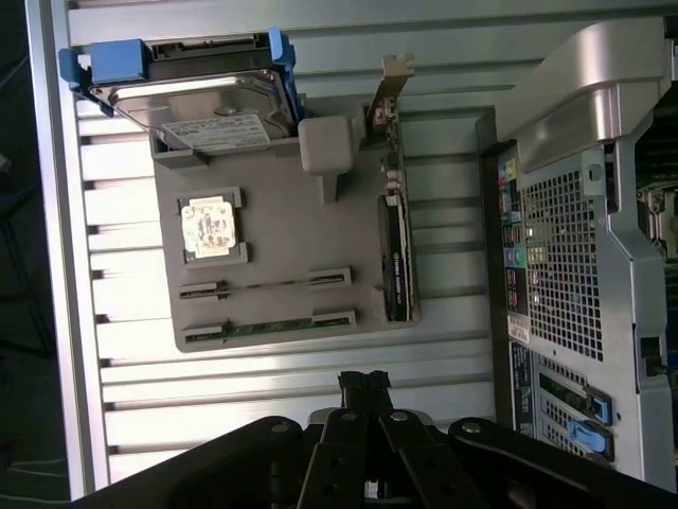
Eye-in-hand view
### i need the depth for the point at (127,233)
About 37.1cm.

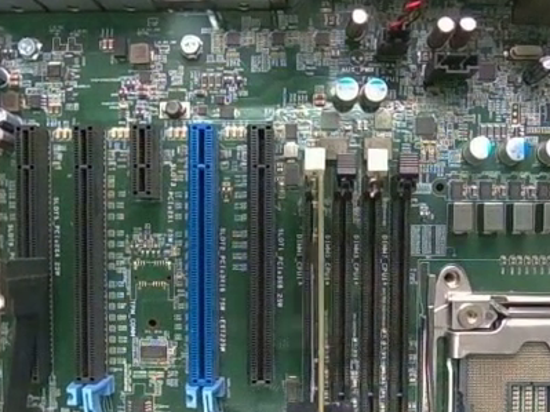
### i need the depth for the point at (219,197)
About 19.6cm.

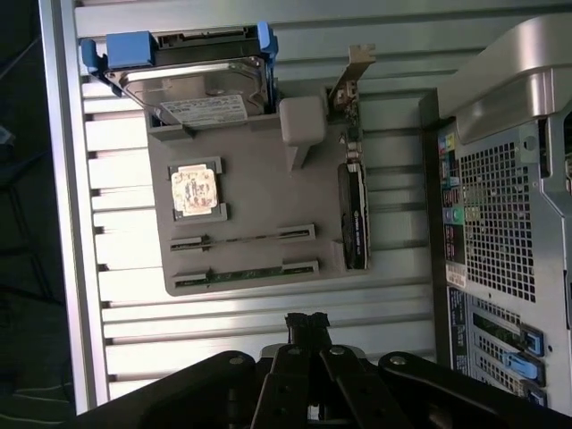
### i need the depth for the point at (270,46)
About 20.9cm.

